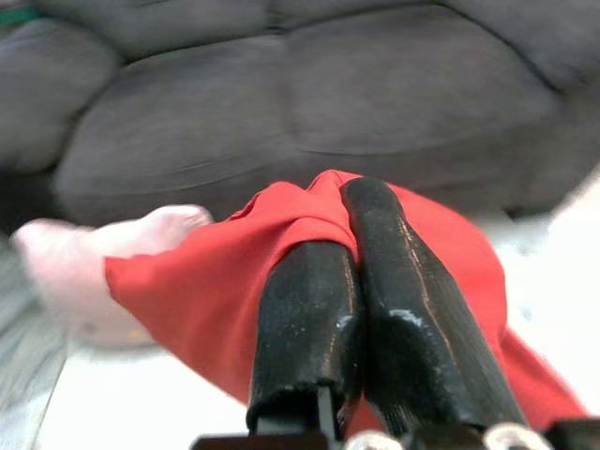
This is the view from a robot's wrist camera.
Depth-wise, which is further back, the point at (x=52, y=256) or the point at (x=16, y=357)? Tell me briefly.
The point at (x=16, y=357), I'd say.
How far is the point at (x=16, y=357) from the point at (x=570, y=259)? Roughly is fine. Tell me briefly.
It comes to 135 centimetres.
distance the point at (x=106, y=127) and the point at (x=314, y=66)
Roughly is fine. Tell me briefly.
Straight line: 46 centimetres.
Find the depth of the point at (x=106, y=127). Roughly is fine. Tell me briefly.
Maybe 79 centimetres.
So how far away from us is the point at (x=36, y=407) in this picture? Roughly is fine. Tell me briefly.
That's 83 centimetres.
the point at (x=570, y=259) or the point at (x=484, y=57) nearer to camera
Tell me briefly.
The nearer one is the point at (x=484, y=57).
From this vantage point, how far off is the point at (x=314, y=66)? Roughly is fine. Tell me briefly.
It's 80 centimetres away.
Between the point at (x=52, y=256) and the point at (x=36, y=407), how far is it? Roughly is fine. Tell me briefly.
Approximately 36 centimetres.
